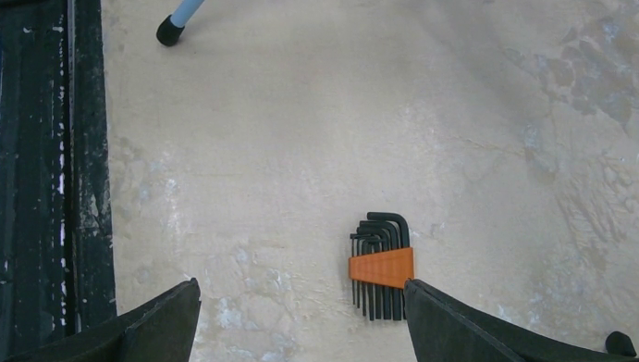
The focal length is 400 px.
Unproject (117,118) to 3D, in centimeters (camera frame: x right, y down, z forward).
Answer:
(-18.5, -5.7, 36.1)

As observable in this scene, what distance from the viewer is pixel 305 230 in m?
0.319

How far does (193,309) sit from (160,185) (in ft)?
0.748

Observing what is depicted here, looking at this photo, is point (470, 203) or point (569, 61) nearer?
point (470, 203)

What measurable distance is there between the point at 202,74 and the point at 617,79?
365mm

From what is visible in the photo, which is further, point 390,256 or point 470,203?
point 470,203

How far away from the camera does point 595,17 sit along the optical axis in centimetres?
37.3

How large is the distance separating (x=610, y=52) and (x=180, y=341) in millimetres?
416

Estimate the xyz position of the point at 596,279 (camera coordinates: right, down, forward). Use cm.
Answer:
(20.4, 7.2, 29.7)

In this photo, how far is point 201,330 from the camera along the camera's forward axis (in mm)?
297

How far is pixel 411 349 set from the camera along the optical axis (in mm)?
287

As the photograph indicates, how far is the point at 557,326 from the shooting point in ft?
0.944

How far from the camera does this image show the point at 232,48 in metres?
0.380

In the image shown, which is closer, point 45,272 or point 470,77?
point 45,272

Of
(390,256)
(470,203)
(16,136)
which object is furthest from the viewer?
(16,136)

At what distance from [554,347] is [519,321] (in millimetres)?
244

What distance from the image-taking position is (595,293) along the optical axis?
0.294m

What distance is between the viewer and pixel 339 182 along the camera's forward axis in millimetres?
331

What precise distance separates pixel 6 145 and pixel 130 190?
12.8 cm

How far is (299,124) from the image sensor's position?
0.350m

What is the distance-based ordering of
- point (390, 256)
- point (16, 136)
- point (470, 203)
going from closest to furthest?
point (390, 256)
point (470, 203)
point (16, 136)

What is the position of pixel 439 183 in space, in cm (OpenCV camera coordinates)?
(9.7, 0.2, 32.7)

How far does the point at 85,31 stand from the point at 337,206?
0.311 meters
